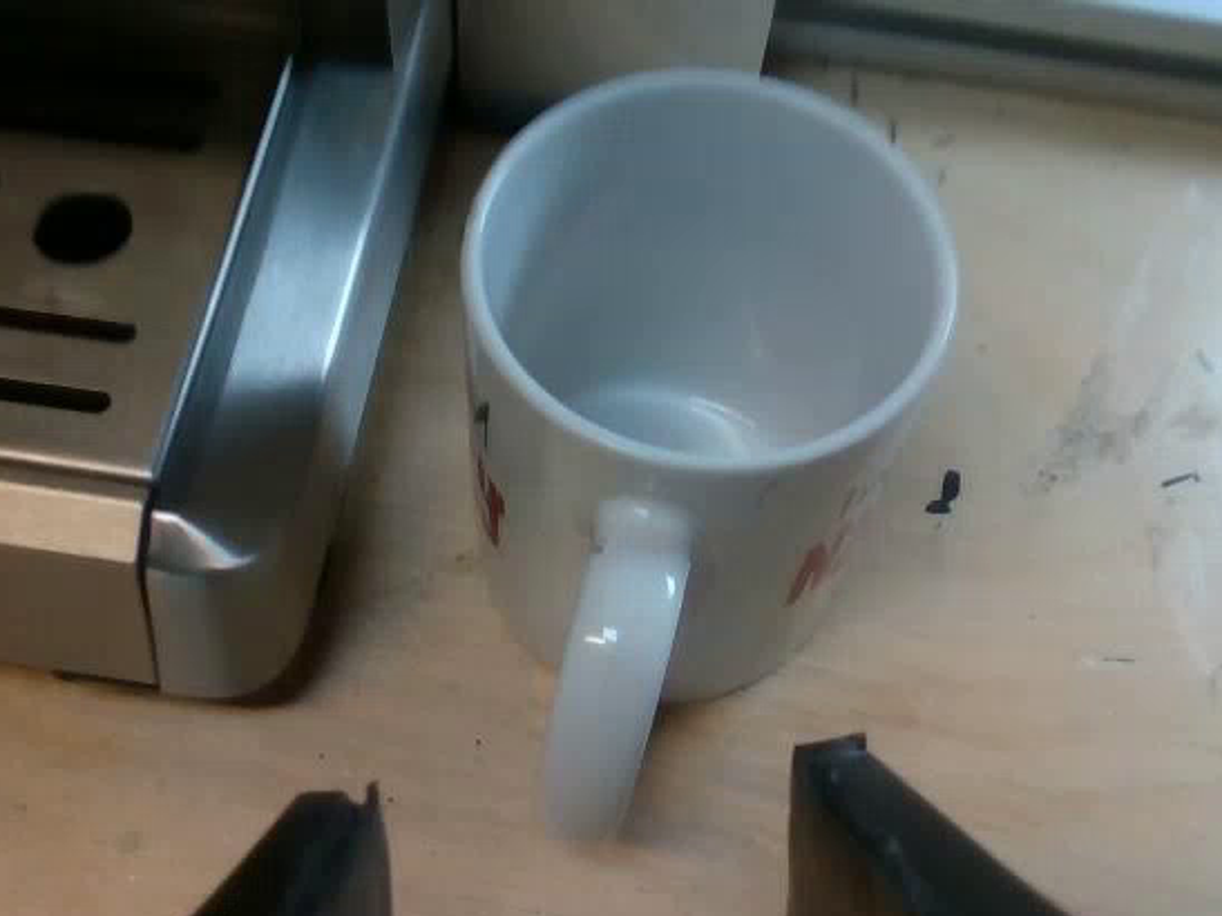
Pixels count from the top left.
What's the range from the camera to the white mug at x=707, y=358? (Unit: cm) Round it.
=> Maybe 30 cm.
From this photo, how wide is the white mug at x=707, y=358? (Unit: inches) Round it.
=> My estimate is 3 in.
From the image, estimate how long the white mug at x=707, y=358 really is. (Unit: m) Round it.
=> About 0.12 m.
